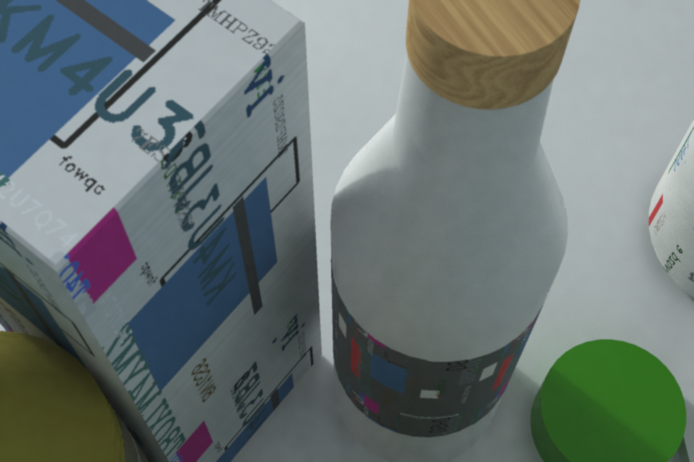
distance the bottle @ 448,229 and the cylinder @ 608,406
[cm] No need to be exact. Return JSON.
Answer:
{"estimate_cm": 16}
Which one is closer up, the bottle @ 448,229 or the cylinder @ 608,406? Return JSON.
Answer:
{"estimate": "bottle"}
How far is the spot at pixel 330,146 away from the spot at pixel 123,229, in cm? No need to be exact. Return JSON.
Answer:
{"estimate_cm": 24}
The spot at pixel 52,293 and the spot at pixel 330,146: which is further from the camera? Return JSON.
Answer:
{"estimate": "spot at pixel 330,146"}
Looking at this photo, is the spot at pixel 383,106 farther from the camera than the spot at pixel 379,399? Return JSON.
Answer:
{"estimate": true}
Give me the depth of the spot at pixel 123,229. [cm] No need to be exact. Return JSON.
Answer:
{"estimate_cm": 21}
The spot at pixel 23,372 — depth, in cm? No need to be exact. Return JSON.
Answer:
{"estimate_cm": 25}
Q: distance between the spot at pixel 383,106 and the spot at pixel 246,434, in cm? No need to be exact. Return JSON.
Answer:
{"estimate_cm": 15}
